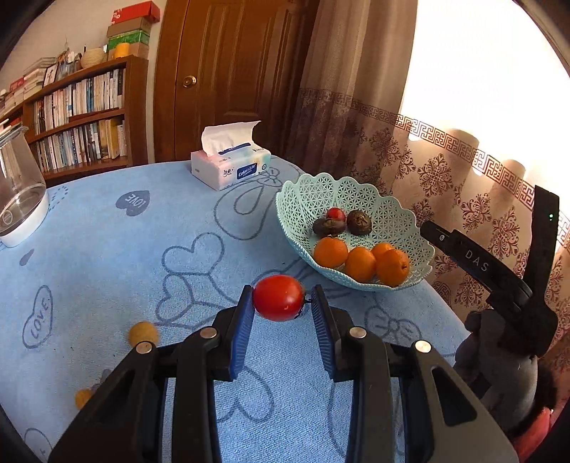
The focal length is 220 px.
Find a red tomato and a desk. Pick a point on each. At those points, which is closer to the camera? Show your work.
Red tomato: pixel (278, 297), depth ≈ 10.8 cm
Desk: pixel (107, 249), depth ≈ 20.5 cm
Comparison: 10.8 < 20.5
Closer to the camera: red tomato
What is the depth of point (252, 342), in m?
0.170
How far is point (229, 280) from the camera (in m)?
0.216
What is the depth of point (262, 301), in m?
0.110
